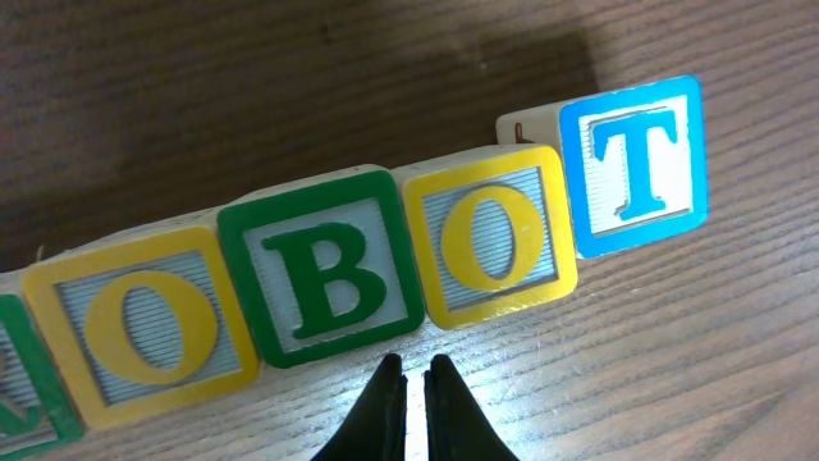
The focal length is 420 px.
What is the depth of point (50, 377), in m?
0.07
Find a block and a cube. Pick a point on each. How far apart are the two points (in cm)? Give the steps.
Block: pixel (627, 135), depth ~ 7.7 cm
Cube: pixel (314, 234), depth ~ 6.9 cm
Offset in the image plane ~ 6.0 cm
Depth offset = 7.7 - 6.9 = 0.8 cm
Distance = sqrt(offset in the image plane**2 + depth offset**2) = sqrt(6.0**2 + 0.8**2) = 6.1 cm
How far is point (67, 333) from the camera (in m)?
0.07
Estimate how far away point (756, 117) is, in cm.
11.7
